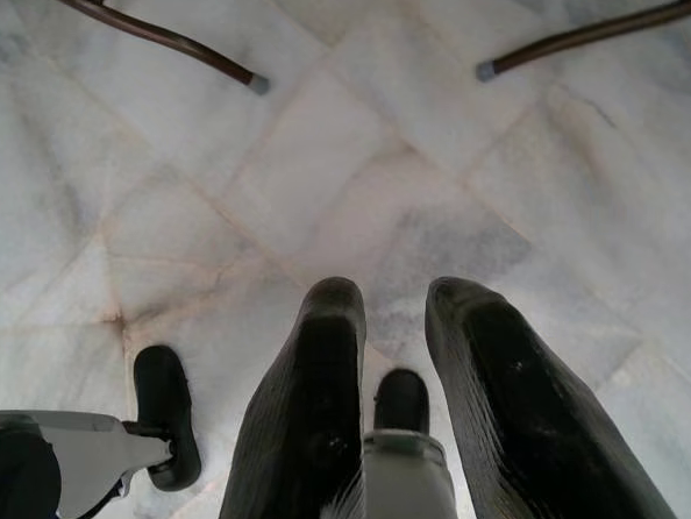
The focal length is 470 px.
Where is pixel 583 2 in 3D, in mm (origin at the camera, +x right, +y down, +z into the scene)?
(348, -375, 683)

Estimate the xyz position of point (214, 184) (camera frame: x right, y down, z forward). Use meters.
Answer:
(-0.195, -0.111, 0.700)

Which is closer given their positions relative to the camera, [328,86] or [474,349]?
[474,349]

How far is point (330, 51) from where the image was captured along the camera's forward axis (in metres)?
0.707

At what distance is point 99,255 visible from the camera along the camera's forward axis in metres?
0.705

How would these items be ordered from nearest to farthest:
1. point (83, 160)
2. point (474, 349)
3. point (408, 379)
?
point (474, 349)
point (408, 379)
point (83, 160)

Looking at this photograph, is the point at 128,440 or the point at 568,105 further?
the point at 568,105

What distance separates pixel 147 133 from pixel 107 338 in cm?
31.5

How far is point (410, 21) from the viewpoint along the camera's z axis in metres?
0.702

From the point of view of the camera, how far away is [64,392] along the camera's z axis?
2.248 ft

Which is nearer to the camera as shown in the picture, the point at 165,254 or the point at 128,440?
the point at 128,440

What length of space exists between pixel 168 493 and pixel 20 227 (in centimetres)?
46.2

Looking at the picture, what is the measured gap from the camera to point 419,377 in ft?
2.101

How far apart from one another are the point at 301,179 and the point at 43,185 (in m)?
0.410

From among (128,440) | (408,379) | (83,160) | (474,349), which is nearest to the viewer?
(474,349)

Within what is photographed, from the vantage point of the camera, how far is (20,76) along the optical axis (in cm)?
76.1

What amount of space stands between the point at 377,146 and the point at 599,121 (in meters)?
0.315

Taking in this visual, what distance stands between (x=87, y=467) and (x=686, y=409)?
2.299 ft

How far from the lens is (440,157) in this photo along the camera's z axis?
0.673m

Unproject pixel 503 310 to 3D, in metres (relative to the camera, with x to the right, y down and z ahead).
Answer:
(0.025, 0.008, 0.075)

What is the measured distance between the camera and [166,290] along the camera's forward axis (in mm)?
687

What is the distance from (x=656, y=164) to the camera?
647mm

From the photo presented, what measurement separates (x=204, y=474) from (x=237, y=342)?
0.620ft
